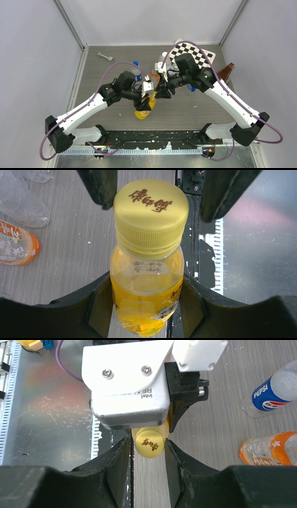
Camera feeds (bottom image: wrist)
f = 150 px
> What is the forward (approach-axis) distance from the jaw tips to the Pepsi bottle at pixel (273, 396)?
143 millimeters
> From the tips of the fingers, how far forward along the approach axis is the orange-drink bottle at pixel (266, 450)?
54 millimeters
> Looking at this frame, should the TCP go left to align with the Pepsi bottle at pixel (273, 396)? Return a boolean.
false
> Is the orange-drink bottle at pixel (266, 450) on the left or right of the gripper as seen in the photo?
right
